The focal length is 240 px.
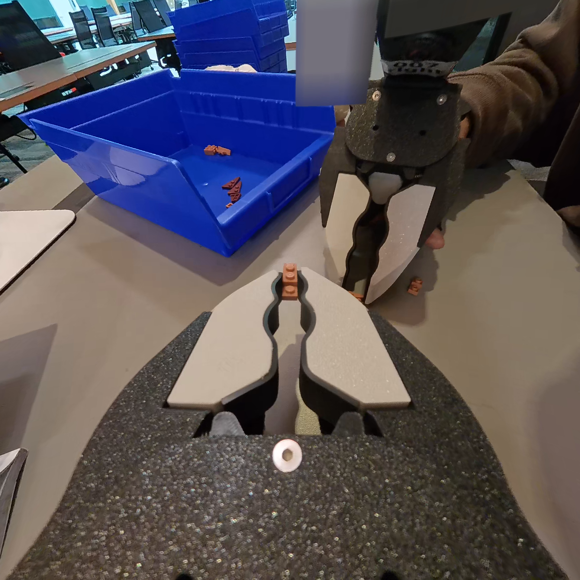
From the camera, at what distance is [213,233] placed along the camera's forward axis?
0.712 ft

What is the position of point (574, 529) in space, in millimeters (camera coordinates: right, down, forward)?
(133, 112, 114)

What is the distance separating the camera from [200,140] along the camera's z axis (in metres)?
0.415

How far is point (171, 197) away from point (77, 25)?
230.97 inches

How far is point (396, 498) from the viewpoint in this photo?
44 mm

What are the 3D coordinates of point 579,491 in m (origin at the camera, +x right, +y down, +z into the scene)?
(0.145, 0.101, 0.122)

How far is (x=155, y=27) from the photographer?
3592 millimetres

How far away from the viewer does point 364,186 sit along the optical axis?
177 millimetres

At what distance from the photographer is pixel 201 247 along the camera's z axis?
0.264m

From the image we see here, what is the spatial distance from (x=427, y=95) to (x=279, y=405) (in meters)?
0.222

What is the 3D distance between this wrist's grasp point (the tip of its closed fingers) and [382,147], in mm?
111

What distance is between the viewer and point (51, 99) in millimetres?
1471

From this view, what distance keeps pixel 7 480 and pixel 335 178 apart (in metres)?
0.278

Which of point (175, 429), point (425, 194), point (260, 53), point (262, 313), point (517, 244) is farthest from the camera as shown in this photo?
point (260, 53)

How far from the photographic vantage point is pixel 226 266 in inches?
9.56

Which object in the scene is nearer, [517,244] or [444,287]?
[444,287]

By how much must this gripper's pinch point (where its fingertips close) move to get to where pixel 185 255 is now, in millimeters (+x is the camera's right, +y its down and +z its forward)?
(-111, -28, 115)

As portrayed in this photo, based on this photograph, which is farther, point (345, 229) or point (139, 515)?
point (345, 229)

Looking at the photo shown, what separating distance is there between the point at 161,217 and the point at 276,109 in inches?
7.90

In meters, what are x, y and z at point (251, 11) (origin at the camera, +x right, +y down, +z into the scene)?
(-0.100, -0.720, 0.629)

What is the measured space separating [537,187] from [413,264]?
0.208 meters

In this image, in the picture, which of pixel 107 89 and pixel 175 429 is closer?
pixel 175 429

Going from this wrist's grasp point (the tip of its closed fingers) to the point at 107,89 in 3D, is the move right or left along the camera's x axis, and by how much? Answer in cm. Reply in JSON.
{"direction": "left", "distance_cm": 24.0}

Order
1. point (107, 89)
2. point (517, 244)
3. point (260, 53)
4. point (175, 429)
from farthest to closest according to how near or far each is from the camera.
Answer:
point (260, 53) → point (107, 89) → point (517, 244) → point (175, 429)

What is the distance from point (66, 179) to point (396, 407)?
1.844 ft

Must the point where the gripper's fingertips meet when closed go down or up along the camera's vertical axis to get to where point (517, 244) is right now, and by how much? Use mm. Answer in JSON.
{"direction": "up", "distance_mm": 32}

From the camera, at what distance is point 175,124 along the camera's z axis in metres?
0.399
